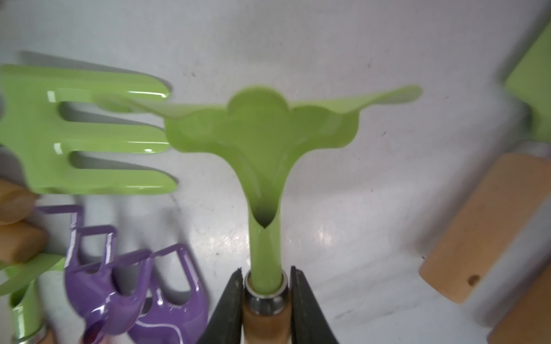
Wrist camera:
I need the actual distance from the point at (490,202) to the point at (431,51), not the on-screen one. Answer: 0.077 m
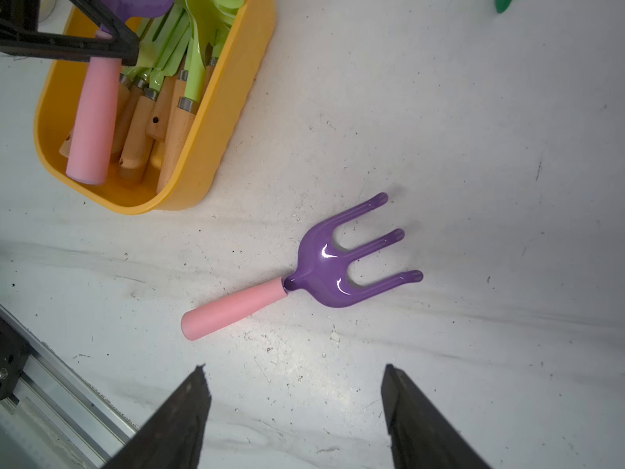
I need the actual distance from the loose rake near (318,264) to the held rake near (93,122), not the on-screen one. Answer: 0.204 m
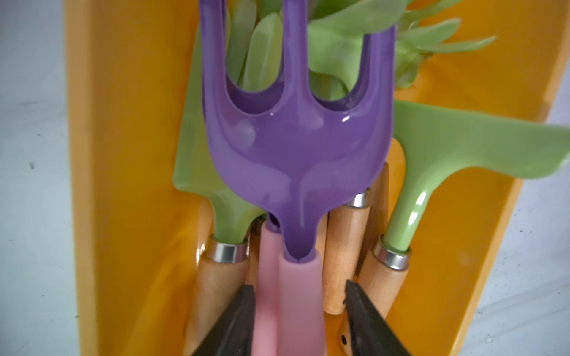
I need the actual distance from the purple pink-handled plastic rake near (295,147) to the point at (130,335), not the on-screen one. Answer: 0.100 m
